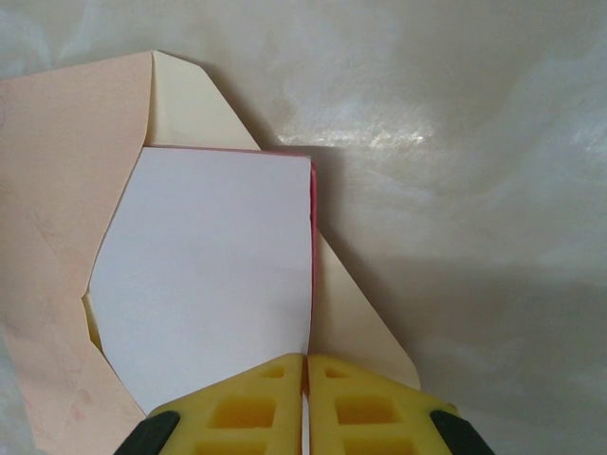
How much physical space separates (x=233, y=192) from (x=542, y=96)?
66 millimetres

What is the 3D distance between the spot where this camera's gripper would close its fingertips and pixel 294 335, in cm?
1.0

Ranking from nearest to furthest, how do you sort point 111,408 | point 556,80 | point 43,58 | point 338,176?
point 556,80 < point 338,176 < point 43,58 < point 111,408

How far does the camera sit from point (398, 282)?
8.5cm

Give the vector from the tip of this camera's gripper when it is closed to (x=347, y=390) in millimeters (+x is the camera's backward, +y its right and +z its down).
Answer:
(22, 8, -5)

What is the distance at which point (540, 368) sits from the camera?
78 millimetres

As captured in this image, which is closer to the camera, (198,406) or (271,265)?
(198,406)

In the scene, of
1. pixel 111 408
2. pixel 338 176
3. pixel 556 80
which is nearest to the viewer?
pixel 556 80

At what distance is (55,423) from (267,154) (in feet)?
0.57

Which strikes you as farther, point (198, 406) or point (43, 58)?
point (43, 58)

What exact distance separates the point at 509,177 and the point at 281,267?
53mm

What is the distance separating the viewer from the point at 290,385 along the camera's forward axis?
0.240ft

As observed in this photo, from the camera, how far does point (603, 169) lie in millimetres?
64

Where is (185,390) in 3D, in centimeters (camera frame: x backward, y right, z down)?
(-12.5, -4.0, 5.3)

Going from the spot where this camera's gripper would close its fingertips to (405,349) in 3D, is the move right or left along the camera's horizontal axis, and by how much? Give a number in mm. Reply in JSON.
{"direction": "right", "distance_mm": 24}

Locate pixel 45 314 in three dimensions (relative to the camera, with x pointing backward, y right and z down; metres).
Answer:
(-0.148, -0.103, 0.033)

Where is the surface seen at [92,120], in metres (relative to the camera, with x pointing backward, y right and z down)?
(-0.104, -0.059, -0.031)

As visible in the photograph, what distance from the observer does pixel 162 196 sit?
10.2cm

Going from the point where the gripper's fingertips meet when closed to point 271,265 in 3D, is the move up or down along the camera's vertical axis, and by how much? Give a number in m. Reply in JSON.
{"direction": "up", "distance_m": 0.027}

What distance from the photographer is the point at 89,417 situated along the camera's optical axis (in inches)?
6.28

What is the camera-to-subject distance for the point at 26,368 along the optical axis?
6.59 inches

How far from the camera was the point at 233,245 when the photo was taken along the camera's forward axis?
0.10 meters

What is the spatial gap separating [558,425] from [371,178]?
0.07 m

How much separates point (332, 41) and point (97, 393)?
0.16 meters

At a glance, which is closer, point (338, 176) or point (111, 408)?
point (338, 176)

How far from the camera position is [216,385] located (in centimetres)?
7.3
